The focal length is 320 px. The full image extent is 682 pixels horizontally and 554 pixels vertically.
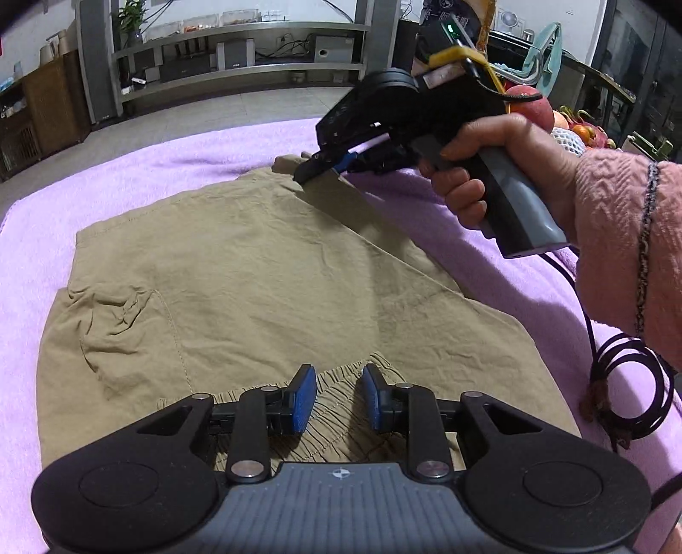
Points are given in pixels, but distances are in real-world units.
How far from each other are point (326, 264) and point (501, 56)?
261.7 centimetres

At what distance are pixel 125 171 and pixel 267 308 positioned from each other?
0.951 ft

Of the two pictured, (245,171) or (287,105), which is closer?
(245,171)

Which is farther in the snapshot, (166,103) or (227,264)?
(166,103)

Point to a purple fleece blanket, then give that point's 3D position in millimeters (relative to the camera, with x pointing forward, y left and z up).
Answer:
[171, 158], at (310, 206, 171)

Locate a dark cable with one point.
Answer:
(631, 384)

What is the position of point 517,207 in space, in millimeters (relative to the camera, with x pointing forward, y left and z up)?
(166, -106, 57)

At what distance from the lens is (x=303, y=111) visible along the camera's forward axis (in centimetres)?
150.4

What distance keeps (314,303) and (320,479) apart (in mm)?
138

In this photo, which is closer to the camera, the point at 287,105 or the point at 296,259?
the point at 296,259

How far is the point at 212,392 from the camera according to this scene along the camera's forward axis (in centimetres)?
15.4

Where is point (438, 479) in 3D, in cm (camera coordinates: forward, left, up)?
(5.9, -2.1, -3.9)

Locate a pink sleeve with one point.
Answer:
(618, 256)

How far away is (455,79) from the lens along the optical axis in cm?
16.3

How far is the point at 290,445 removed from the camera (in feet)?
0.443

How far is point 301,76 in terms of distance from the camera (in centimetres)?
184.6

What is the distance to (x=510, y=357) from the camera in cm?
15.7

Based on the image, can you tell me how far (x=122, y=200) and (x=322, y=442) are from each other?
302mm

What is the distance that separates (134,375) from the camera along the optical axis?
0.152 metres

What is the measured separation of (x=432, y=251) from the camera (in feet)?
0.796
